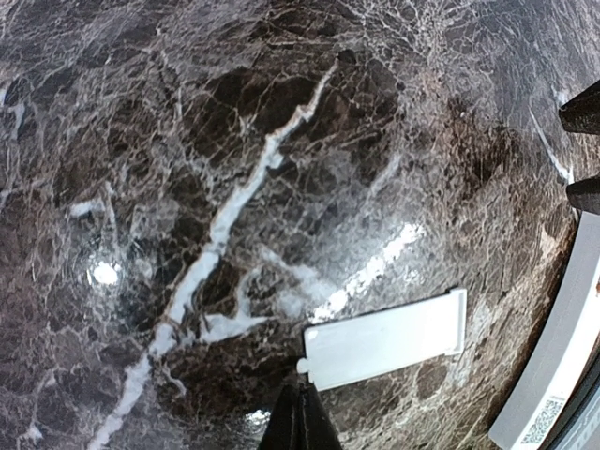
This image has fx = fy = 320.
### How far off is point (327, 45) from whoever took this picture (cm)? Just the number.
9.2

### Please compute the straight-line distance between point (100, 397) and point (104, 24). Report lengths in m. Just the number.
0.122

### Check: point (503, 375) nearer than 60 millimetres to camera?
no

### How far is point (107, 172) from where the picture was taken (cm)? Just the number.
8.1

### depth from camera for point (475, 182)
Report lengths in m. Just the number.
0.107

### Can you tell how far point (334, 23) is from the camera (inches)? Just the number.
3.6

